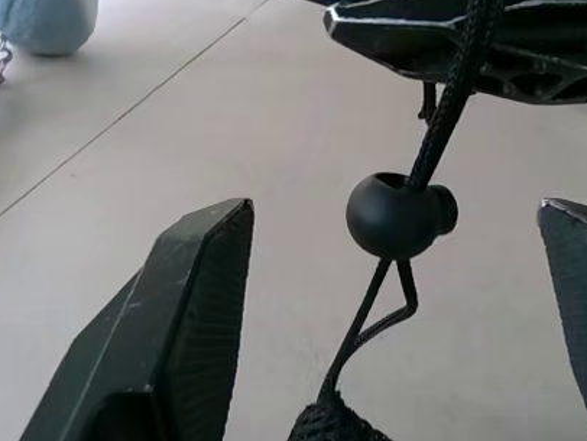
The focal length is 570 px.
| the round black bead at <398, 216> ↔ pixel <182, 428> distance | 2.0 inches |
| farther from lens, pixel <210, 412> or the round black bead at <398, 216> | the round black bead at <398, 216> |
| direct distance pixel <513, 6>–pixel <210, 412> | 3.0 inches |
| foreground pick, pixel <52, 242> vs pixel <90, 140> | pixel <52, 242> |
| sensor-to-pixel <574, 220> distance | 3.4 inches |
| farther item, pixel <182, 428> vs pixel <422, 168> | pixel <422, 168> |
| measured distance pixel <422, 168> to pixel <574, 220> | 1.0 inches |
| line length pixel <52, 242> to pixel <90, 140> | 3.5 inches |
